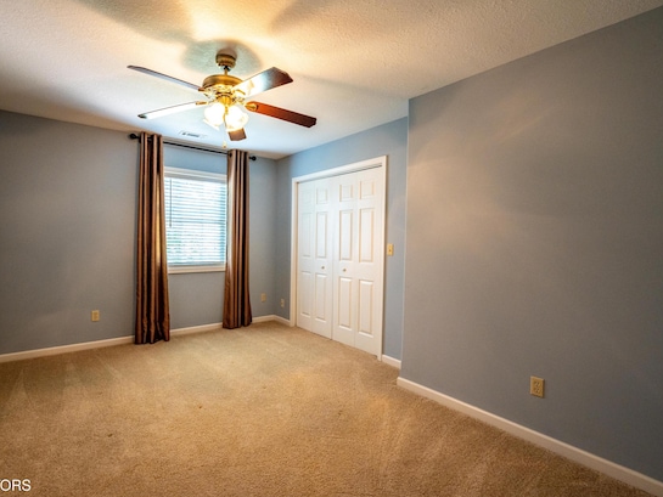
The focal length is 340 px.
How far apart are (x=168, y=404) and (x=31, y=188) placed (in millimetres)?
2702

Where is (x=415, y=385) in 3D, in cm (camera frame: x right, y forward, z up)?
(70, 295, -116)

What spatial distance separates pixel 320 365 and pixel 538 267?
2.15 m

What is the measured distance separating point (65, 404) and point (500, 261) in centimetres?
339

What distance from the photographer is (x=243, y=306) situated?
4.84m

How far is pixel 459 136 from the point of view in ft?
8.77

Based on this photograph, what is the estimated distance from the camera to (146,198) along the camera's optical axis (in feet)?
12.9

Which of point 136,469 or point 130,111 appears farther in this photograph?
point 130,111

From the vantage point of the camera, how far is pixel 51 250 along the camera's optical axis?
349 centimetres

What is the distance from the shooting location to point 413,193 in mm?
2954

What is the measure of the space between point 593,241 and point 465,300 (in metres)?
0.87

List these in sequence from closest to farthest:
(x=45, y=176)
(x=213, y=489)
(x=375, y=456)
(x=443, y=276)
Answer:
(x=213, y=489) → (x=375, y=456) → (x=443, y=276) → (x=45, y=176)

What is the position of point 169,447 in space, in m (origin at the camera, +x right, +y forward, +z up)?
(-0.99, 2.03, -1.22)

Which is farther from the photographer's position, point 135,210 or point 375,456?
point 135,210

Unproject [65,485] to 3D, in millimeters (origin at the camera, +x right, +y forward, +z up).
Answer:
(-1372, 1676, -1221)

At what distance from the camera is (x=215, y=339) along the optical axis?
4.20 meters

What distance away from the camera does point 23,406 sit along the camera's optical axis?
2.42 meters

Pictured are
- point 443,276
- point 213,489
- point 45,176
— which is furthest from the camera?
point 45,176

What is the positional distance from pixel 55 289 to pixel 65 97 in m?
1.98

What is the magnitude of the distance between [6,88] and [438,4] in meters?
3.36

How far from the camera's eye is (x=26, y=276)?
3.34 meters

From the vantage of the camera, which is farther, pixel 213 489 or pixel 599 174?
pixel 599 174

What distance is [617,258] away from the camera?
6.60 feet
